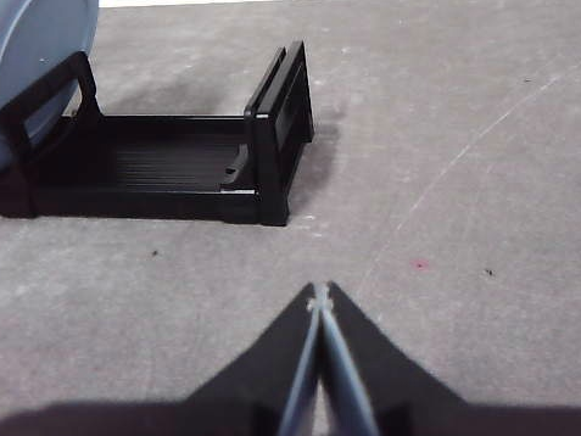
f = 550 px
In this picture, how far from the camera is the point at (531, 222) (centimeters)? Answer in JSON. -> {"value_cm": 32.3}
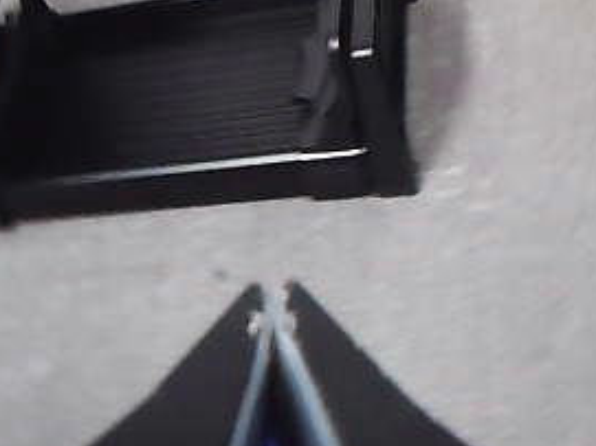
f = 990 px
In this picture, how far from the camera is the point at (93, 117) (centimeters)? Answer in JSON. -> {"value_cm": 44.6}
